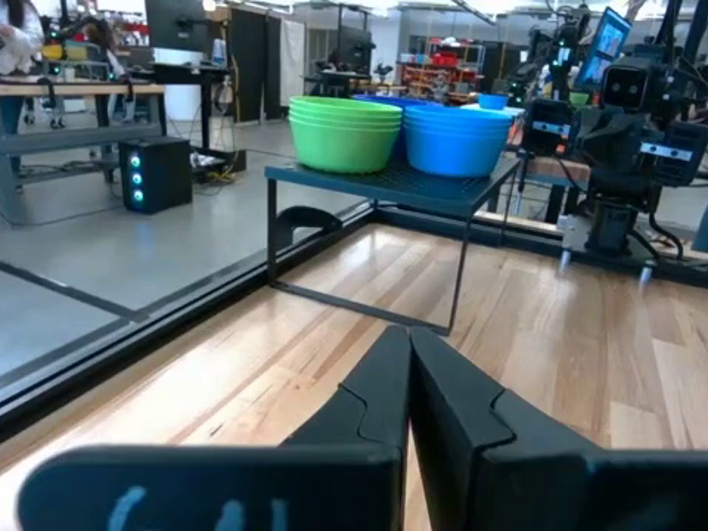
the spot at pixel 552,117 depth estimate: 56.3 cm
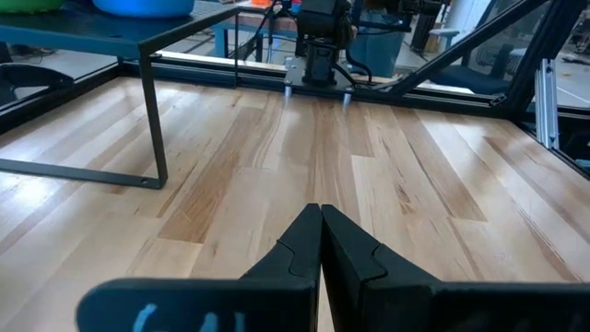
the spot at pixel 480,244 depth estimate: 26.8 cm
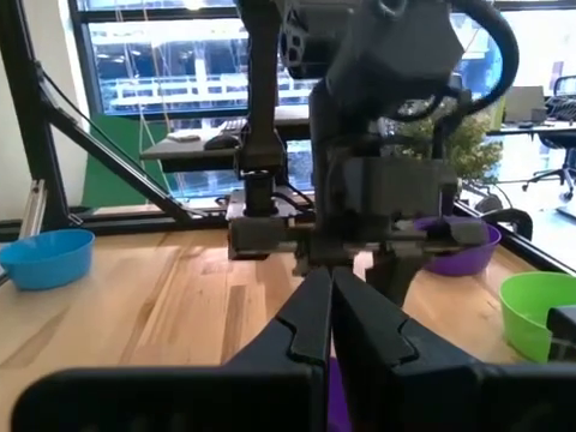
the spot at pixel 83,298 depth estimate: 49.4 cm
